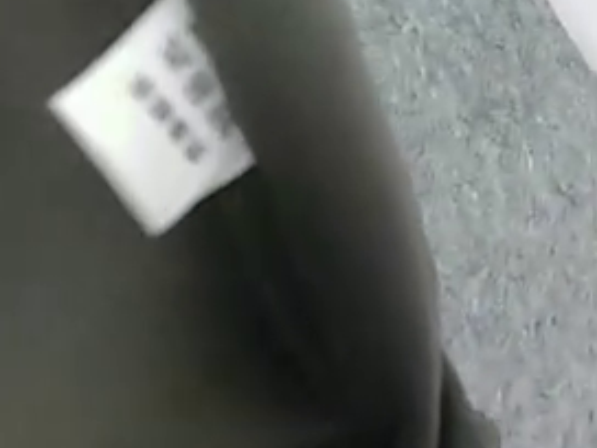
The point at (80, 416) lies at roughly 14.9 centimetres from the camera.
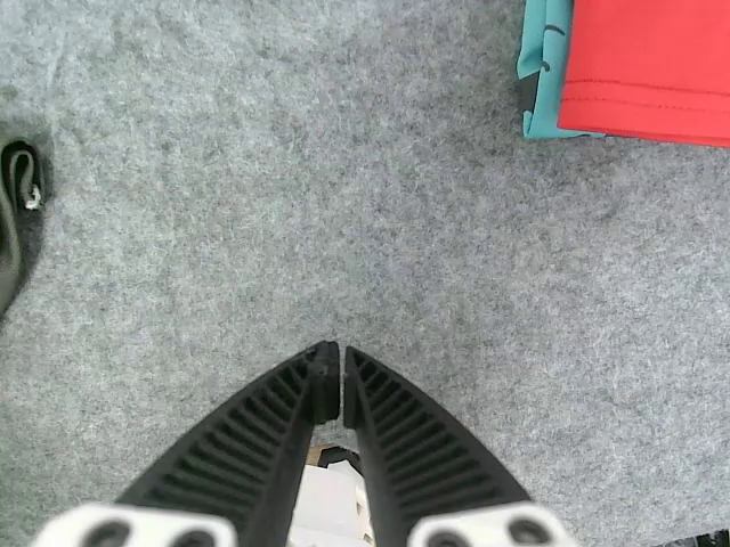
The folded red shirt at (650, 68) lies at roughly 18.1 centimetres from the camera.
